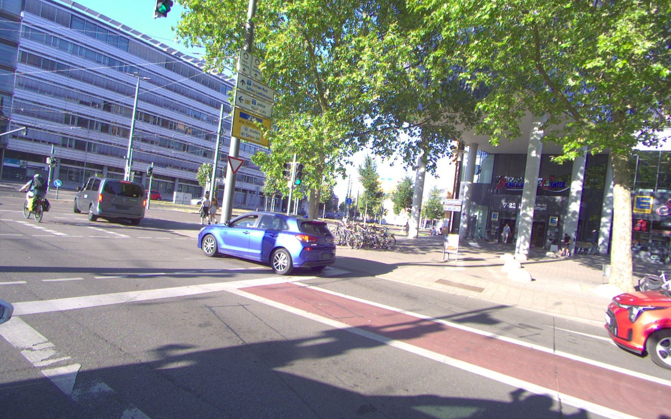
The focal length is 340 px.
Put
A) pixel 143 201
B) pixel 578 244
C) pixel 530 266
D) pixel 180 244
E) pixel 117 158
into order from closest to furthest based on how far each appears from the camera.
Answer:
pixel 180 244
pixel 143 201
pixel 530 266
pixel 578 244
pixel 117 158

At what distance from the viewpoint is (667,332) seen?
5.04 metres

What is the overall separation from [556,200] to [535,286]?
937 inches

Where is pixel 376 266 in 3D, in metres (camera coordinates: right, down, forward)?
(1.33, 1.52, 11.55)

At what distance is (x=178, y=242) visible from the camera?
39.5ft

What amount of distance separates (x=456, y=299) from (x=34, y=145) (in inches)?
2381

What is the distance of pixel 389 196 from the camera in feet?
153

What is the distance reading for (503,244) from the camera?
32645 millimetres

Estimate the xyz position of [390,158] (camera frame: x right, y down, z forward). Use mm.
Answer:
(2748, -3019, 17880)

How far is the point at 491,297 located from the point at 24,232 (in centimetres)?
1287

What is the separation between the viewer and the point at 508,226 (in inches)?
1297

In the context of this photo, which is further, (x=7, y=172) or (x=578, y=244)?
(x=7, y=172)

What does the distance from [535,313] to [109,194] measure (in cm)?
1556

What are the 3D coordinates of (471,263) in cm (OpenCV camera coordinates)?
(654, 211, 1678)

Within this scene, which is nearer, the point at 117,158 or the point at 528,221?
the point at 528,221

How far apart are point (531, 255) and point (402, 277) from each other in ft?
59.7

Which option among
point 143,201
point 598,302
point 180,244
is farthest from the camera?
point 143,201

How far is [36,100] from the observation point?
47183 millimetres

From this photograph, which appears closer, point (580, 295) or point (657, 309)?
point (657, 309)

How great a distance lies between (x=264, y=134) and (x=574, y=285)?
44.7ft

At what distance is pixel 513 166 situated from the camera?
129ft

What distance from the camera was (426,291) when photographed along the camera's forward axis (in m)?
8.70

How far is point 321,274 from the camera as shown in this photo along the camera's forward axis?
30.4 ft
